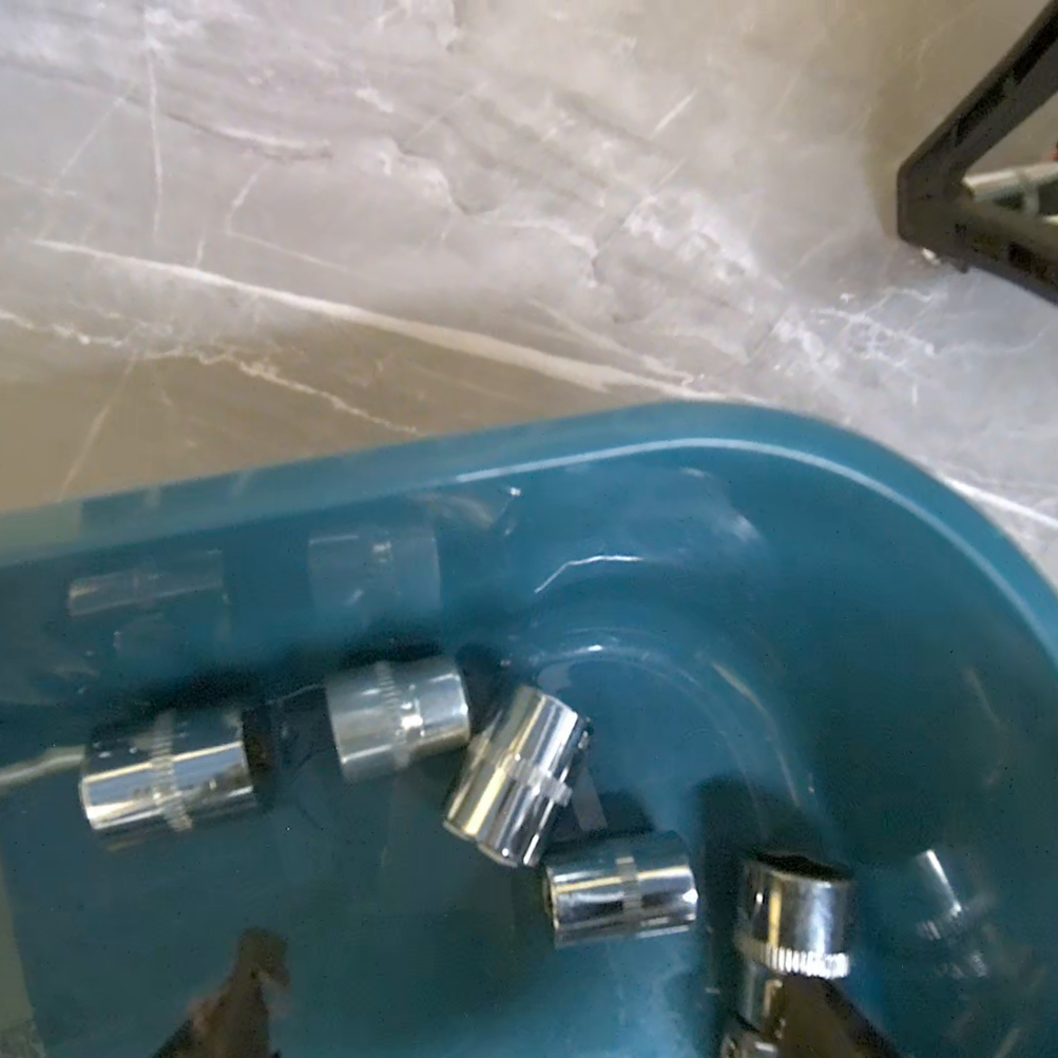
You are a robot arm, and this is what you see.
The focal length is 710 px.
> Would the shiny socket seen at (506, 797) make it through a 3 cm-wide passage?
Yes
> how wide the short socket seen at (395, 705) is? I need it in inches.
Just about 0.6 in.
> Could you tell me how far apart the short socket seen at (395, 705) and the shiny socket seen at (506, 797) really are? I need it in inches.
Straight line: 0.9 in.
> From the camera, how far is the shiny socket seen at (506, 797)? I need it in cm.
I'd say 11.8 cm.
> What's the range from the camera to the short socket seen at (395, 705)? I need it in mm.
Roughly 117 mm.
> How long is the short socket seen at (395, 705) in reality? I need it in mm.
23 mm.
